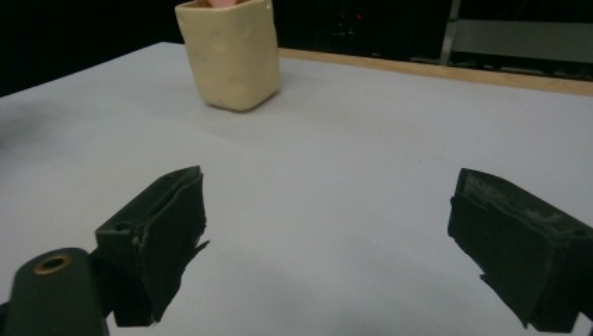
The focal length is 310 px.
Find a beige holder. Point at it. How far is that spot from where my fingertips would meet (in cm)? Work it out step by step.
Where the fingertips would meet: pixel (320, 185), depth ≈ 11.2 cm
Beige holder: pixel (230, 32), depth ≈ 29.5 cm
Forward = object depth - fingertip depth = 29.5 - 11.2 = 18.3 cm
Right of the fingertips ≈ -7.3 cm
Down from the fingertips ≈ -13.7 cm
Straight-line distance = √(forward² + right² + down²) = √(18.3² + (-7.3)² + (-13.7)²) = 24.0 cm
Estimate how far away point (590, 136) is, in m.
0.260
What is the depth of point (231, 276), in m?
0.184
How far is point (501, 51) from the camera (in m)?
1.423
